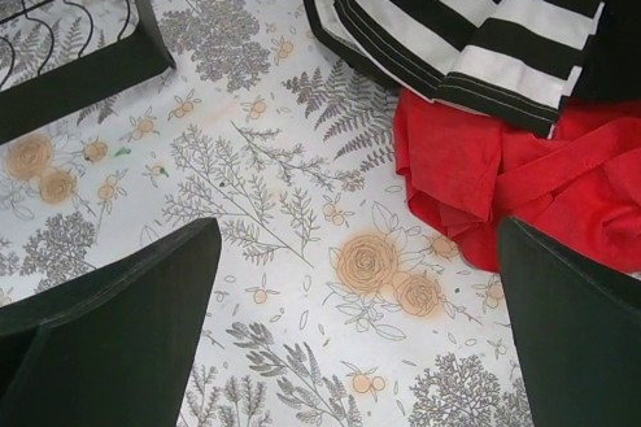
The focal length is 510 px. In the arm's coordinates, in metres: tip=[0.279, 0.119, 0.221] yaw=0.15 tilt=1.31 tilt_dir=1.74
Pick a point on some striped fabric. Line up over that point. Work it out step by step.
Striped fabric: at (474, 5)
Spot straight below the gripper: (384, 326)
Error right in the image: about 0.065 m
Error up in the image: about 0.185 m
Image right, in the arm's axes = (cos(yaw), sin(yaw)) = (cos(0.15), sin(0.15)) = (0.989, 0.149)
Image up, in the arm's axes = (-sin(yaw), cos(yaw)) = (-0.149, 0.989)
Move = error right * image right + error up * image up = 0.065 * (0.989, 0.149) + 0.185 * (-0.149, 0.989) = (0.037, 0.193) m
Target = tip + move = (0.279, 0.119) + (0.037, 0.193) = (0.316, 0.312) m
Length of the move = sqrt(0.037^2 + 0.193^2) = 0.197 m
Lined up already (within 0.02 m)? 0.197 >= 0.02, so no
